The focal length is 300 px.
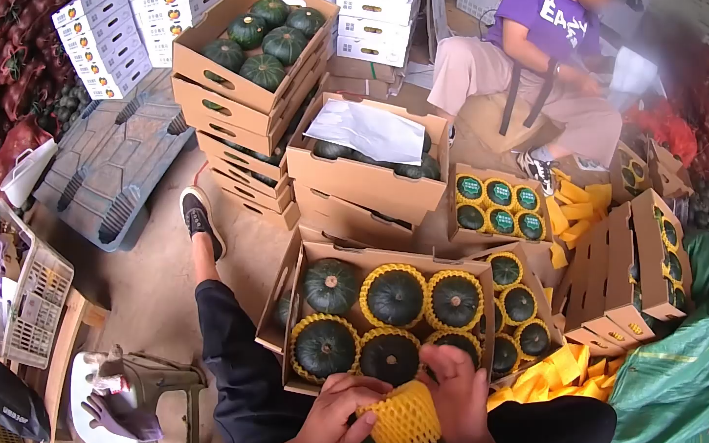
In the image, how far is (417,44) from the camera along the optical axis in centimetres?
137.6

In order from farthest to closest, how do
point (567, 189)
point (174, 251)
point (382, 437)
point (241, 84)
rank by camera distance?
point (567, 189) > point (174, 251) > point (241, 84) > point (382, 437)

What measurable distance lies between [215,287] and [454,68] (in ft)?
2.705

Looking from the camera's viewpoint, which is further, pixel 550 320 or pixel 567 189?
pixel 567 189

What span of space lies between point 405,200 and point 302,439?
0.505 m

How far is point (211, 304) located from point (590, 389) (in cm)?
103.5

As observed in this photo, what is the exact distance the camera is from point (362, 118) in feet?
2.278

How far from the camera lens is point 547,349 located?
650 millimetres

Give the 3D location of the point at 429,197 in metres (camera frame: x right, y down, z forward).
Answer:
(0.154, -0.051, 0.607)

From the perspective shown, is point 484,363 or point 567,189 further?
point 567,189

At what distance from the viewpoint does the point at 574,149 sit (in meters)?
0.834

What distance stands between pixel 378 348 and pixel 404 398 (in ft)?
0.709

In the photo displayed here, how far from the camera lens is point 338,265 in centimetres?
51.9

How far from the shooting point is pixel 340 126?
26.09 inches

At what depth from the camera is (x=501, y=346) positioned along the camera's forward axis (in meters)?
0.660

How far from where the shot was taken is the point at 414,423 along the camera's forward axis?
0.244m

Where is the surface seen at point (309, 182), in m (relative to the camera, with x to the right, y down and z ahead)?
(-0.111, -0.096, 0.739)

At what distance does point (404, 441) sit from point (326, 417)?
0.276 feet

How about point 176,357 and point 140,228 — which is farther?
point 140,228

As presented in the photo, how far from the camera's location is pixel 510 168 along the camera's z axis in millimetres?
1022

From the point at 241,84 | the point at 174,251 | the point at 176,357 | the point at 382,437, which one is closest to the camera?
the point at 382,437

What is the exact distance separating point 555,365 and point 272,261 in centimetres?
88.7

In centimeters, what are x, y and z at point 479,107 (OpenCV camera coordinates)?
(47.0, -43.5, 101.4)
